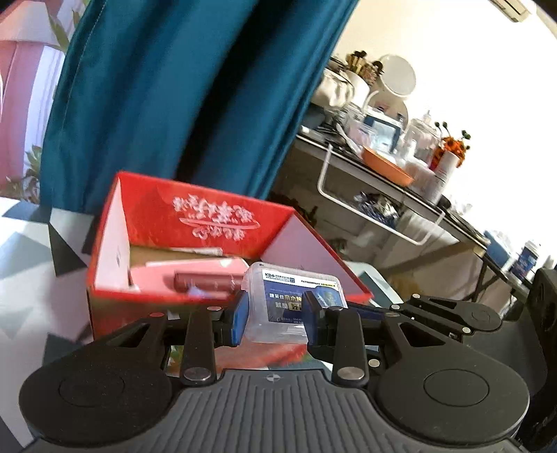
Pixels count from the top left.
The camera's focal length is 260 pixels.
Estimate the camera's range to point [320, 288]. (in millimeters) The distance between the camera and point [320, 288] comes out to 178 millimeters.
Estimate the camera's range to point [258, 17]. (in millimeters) The distance between the camera and point [258, 17] comes out to 309 millimeters.
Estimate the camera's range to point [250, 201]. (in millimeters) The distance between the camera and point [250, 201] comes out to 415 millimeters.
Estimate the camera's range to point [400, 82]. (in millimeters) The distance between the camera and point [400, 82] comes out to 820 millimeters.
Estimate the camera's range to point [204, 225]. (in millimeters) The distance between the camera and point [204, 225] comes out to 402 millimeters.
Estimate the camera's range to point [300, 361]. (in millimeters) The distance between the camera and point [300, 361] comes out to 322 millimeters.
